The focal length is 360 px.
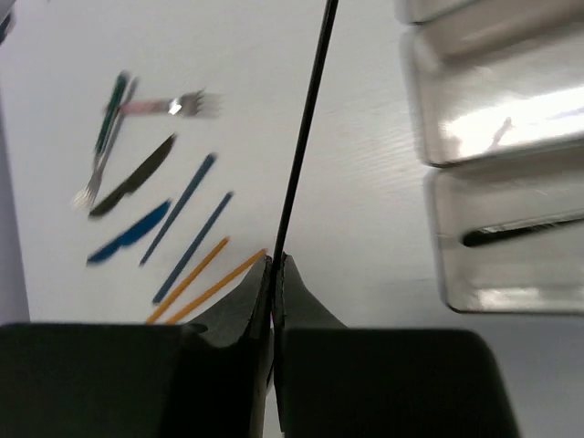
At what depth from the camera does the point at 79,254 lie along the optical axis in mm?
550

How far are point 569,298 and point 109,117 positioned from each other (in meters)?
0.502

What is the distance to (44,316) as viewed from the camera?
0.642 meters

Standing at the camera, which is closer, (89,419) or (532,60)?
(89,419)

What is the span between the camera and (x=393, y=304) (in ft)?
0.887

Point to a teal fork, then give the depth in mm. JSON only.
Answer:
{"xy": [111, 109], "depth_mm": 450}

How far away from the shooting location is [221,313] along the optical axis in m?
0.087

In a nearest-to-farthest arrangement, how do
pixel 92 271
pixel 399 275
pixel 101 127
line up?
pixel 399 275, pixel 101 127, pixel 92 271

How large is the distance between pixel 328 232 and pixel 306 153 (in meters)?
0.070

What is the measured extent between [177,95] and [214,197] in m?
0.129

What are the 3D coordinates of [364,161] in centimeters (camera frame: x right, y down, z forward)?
(5.6, -4.9, 27.8)

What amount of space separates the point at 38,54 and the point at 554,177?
0.744 meters

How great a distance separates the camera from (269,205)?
33.3 cm

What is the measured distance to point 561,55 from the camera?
0.670 feet

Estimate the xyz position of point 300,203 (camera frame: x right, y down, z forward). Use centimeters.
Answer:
(0.7, -1.8, 31.4)

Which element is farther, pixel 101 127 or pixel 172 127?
pixel 101 127

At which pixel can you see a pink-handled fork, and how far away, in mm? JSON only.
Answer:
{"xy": [169, 106], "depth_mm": 406}

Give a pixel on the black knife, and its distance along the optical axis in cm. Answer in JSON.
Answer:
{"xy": [138, 176], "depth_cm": 44.7}

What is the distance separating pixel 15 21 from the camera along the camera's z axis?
642 millimetres

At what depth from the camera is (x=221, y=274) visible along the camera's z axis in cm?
37.4

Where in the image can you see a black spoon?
(306, 119)
